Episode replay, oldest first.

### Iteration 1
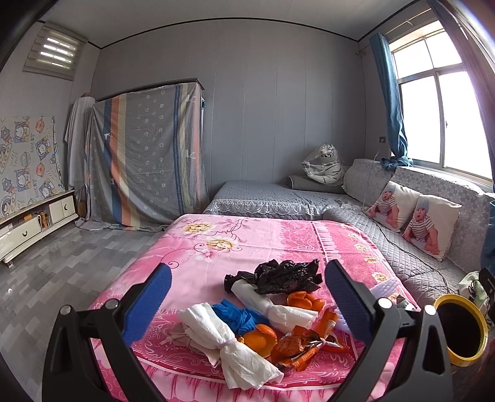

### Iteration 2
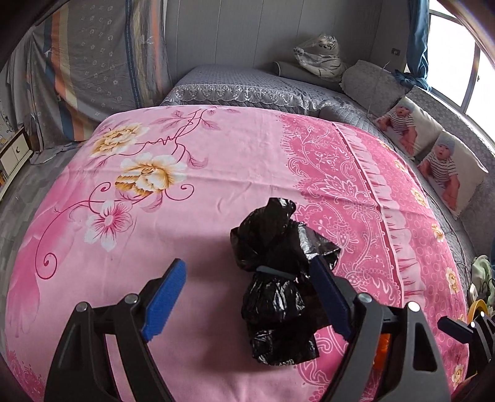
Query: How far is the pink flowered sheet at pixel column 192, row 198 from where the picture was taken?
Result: approx. 0.6 ft
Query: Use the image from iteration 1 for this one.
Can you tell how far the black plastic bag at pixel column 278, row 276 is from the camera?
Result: approx. 1.0 ft
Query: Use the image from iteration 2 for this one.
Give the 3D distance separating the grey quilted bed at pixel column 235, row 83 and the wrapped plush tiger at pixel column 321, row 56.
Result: approx. 3.7 ft
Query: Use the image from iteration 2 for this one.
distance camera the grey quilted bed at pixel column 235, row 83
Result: approx. 3.1 ft
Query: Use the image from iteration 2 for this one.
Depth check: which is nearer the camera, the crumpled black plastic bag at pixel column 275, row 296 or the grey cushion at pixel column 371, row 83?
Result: the crumpled black plastic bag
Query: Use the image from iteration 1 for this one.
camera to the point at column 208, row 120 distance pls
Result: approx. 7.3 ft
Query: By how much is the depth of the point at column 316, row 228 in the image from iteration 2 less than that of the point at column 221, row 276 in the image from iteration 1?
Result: 0.8 ft
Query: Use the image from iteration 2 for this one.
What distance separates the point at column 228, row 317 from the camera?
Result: approx. 0.4 ft
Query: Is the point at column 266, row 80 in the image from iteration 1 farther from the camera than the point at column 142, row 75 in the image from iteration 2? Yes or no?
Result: yes
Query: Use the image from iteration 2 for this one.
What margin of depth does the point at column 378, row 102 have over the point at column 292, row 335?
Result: approx. 3.3 ft
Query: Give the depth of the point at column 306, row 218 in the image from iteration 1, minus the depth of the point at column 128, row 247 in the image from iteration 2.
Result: 4.6 ft
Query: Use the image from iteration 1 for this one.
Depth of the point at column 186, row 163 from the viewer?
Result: approx. 6.1 ft
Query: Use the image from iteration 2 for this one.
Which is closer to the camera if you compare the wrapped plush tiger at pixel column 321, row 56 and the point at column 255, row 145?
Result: the point at column 255, row 145
